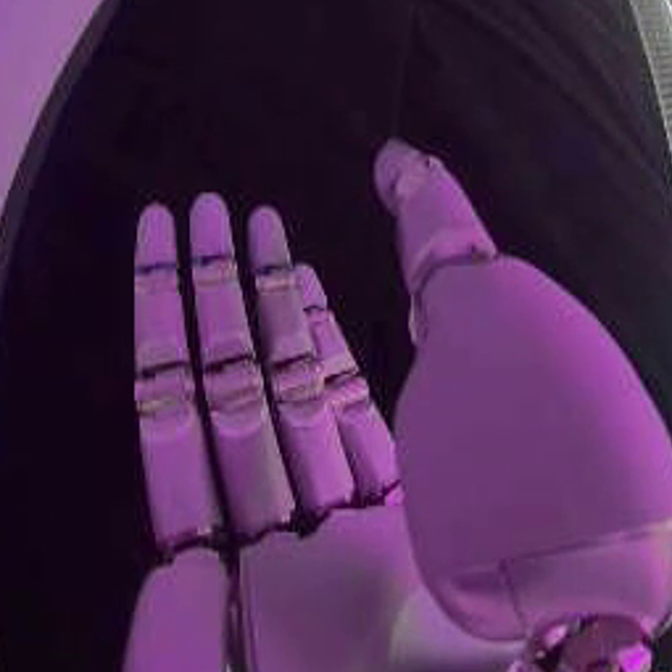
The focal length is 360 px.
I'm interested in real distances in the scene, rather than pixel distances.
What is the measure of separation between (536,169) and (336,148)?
18.70 inches

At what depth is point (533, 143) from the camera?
2.252ft

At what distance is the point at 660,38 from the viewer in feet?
3.072

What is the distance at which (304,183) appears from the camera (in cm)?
52.8

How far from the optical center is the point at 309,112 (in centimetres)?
54.4

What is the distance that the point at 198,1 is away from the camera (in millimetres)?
511

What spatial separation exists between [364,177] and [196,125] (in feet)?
0.909

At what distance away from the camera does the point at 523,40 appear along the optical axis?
29.12 inches

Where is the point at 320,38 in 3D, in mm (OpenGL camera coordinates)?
(-50, 434, -567)

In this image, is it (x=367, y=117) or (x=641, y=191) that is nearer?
(x=367, y=117)

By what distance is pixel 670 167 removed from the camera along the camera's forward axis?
88.9 centimetres

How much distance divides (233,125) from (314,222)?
181 millimetres

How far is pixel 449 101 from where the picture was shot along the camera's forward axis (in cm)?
63.2

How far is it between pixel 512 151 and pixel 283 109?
49.3 centimetres

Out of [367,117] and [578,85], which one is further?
[578,85]

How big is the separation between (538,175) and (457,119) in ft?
0.759

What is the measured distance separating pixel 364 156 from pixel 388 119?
3.42 inches

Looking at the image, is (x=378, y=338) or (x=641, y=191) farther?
(x=641, y=191)

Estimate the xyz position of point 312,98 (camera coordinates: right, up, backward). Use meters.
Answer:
(-0.052, 0.316, -0.548)

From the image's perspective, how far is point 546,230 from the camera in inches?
25.91

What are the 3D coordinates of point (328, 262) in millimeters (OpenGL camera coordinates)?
(-13, 87, -523)
